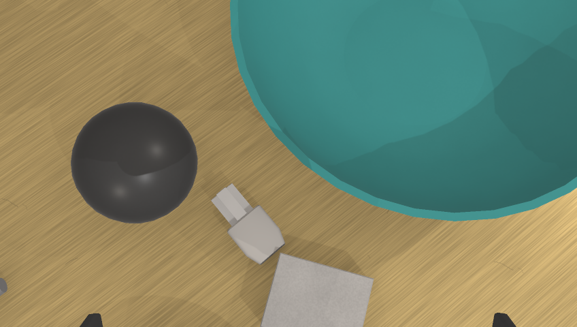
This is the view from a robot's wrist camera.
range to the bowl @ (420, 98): 227 mm
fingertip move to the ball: Left by 58 mm, then up by 8 mm, then forward by 75 mm
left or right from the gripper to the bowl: Right
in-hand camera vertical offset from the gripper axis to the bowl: Up by 17 mm
